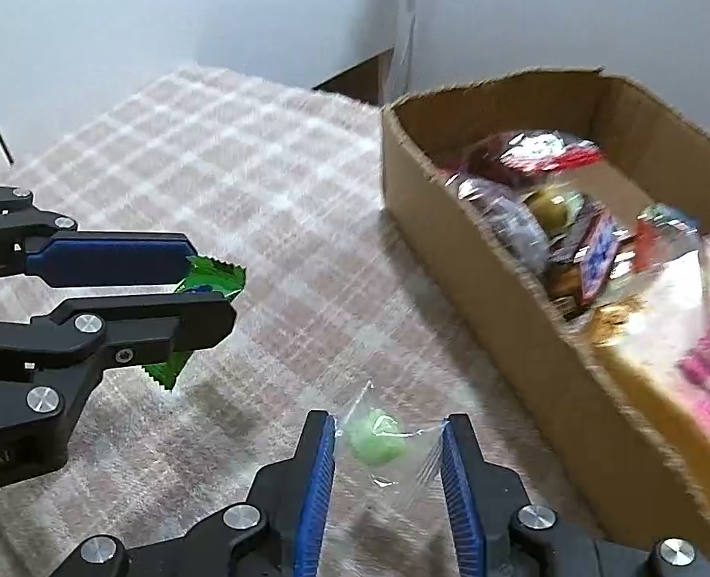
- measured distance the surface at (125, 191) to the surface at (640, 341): 0.310 m
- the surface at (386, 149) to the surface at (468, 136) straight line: 0.061 m
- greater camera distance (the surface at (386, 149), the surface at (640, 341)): The surface at (386, 149)
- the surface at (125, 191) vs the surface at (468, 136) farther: The surface at (125, 191)
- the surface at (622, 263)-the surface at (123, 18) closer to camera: The surface at (622, 263)
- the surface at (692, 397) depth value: 0.132 m
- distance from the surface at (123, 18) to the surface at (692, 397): 0.524 m
